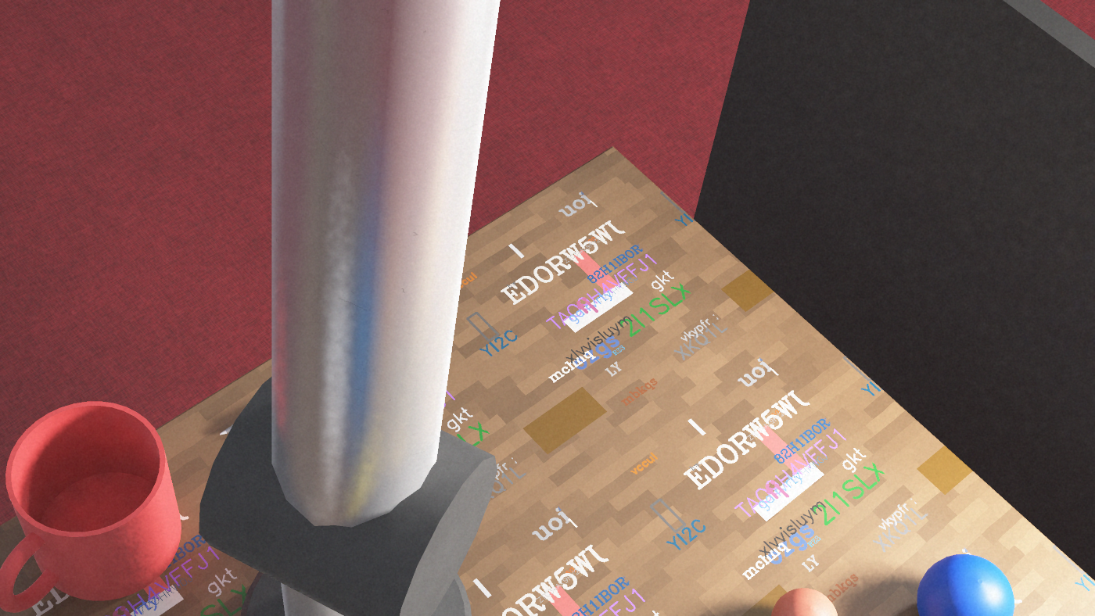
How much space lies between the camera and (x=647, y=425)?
1011 mm

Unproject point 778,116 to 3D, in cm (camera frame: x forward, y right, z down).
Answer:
(121.4, 18.2, -15.1)

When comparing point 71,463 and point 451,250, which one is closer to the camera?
point 451,250

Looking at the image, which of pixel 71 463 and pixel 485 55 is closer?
pixel 485 55

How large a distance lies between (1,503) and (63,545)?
2.855 ft

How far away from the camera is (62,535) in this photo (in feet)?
2.76

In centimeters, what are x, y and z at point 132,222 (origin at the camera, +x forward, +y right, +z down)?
(188.9, -50.9, -10.5)

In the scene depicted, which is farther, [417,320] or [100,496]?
[100,496]

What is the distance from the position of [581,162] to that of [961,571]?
116.8 centimetres

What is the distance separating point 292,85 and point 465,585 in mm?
479

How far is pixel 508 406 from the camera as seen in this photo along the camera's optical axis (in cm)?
101.1

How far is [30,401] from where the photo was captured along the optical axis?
5.684ft

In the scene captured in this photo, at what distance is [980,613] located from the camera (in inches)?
35.31

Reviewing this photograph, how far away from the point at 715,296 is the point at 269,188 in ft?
3.25

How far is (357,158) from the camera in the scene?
0.53 meters

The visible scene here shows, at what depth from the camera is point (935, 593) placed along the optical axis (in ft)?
2.98

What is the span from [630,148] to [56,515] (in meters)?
1.21

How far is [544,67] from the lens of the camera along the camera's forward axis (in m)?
2.10

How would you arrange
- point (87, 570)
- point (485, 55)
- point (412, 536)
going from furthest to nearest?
point (87, 570)
point (412, 536)
point (485, 55)

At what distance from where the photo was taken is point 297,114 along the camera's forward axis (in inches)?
20.94

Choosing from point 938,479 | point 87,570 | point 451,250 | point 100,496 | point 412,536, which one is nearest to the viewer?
point 451,250

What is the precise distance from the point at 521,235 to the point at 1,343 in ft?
3.01

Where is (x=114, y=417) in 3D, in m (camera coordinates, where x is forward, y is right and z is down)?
(0.900, -0.253, 0.064)
